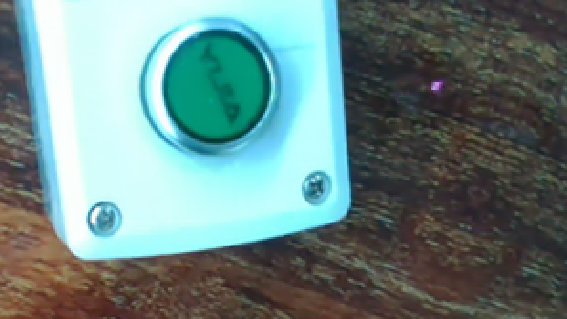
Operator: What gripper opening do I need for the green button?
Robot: ~2.3 centimetres
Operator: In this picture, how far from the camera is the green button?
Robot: ~18.4 centimetres
